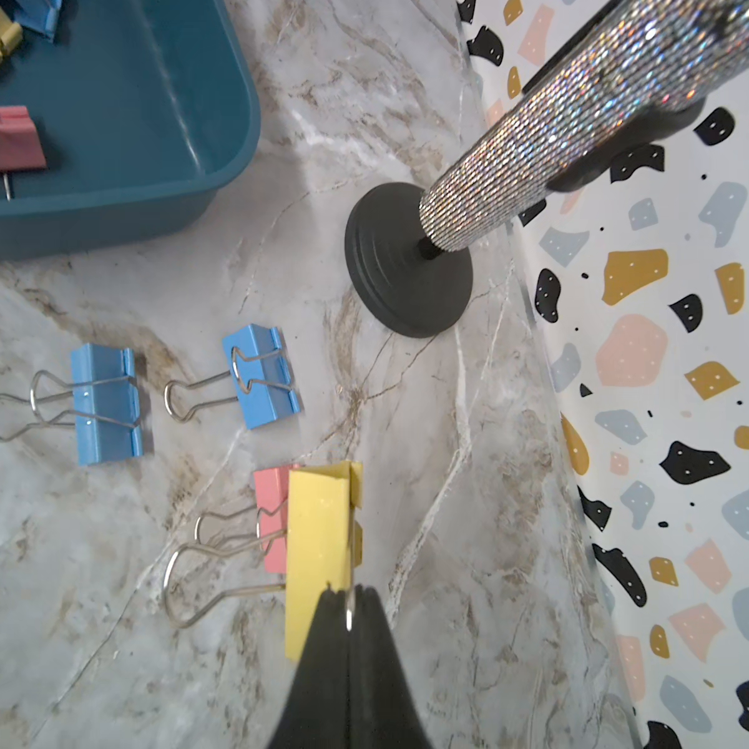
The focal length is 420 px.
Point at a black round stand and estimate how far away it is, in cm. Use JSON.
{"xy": [409, 259], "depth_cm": 30.2}
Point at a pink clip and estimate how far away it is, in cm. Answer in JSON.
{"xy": [269, 518], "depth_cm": 22.7}
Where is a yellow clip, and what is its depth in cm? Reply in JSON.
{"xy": [318, 551], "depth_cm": 11.5}
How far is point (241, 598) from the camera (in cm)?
22.3
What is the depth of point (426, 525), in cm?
29.1
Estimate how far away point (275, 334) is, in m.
0.252
